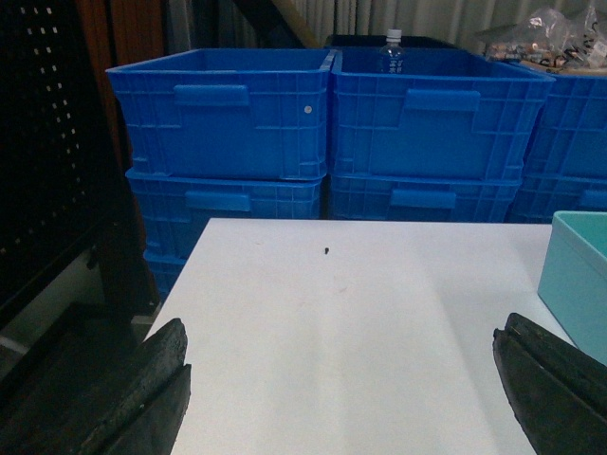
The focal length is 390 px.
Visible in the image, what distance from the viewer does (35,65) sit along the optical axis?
0.765 m

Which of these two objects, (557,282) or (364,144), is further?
(364,144)

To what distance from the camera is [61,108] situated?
0.833 m

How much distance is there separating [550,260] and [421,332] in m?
0.165

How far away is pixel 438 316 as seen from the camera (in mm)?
420

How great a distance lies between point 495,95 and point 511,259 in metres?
0.232

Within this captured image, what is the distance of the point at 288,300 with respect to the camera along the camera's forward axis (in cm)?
44.1

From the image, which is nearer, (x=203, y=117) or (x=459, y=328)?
(x=459, y=328)

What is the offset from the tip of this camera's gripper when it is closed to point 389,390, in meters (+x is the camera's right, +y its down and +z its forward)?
(0.058, 0.113, 0.236)

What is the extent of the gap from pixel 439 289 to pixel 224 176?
1.165ft

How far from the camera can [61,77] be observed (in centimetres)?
82.4

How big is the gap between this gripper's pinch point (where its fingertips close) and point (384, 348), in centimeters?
29.9

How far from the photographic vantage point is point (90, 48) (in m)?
0.892

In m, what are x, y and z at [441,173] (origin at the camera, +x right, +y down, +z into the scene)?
(0.203, -0.099, 0.606)

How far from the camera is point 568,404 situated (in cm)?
7.9

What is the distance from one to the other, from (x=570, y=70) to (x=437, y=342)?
625 millimetres

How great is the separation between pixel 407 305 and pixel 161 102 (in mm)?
432

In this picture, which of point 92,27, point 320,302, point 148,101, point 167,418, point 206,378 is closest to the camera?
point 167,418

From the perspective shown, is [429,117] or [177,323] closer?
[177,323]

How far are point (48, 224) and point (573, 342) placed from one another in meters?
0.961

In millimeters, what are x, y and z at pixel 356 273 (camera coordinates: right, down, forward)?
(55, 47, 486)

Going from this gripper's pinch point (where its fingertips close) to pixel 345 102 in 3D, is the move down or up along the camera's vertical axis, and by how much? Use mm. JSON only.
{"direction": "up", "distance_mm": 220}

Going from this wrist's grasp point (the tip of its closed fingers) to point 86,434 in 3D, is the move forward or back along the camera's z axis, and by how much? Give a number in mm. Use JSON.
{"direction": "back", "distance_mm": 38}

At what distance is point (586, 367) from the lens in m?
0.077

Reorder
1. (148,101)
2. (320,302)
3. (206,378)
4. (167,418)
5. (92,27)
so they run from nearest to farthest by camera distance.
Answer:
(167,418), (206,378), (320,302), (148,101), (92,27)

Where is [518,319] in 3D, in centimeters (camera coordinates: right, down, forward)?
(5.1, 2.1, 9.5)

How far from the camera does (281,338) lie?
0.390 meters
